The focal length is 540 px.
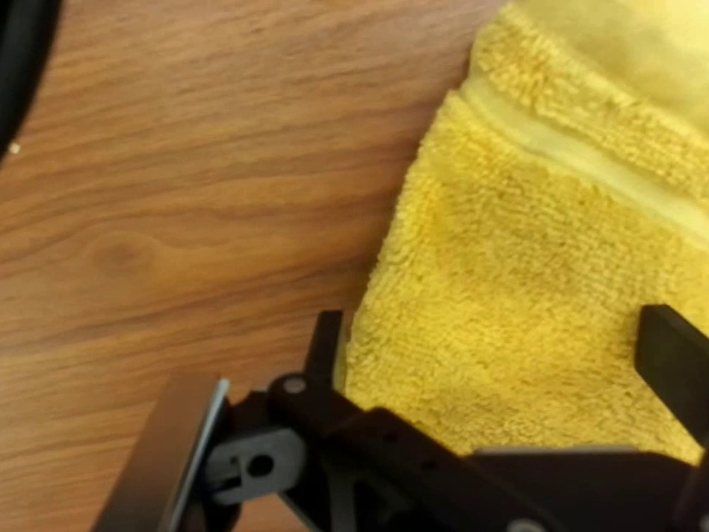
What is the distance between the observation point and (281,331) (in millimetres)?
206

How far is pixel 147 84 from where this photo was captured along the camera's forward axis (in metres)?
0.191

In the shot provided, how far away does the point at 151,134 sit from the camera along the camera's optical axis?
0.195 metres

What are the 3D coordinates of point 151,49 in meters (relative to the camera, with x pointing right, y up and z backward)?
(-0.067, 0.072, -0.188)

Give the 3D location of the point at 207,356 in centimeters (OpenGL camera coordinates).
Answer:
(-5.5, -3.4, -21.2)

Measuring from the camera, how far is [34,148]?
0.201 metres

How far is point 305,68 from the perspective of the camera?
0.183m

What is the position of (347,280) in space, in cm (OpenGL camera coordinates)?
(-0.2, -0.5, -19.8)

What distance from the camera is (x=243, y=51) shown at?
0.185 m

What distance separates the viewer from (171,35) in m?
0.187

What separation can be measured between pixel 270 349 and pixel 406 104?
10.2 cm

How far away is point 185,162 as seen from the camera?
0.196 m

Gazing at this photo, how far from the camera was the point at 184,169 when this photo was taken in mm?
196

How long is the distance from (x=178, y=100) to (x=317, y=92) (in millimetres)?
48
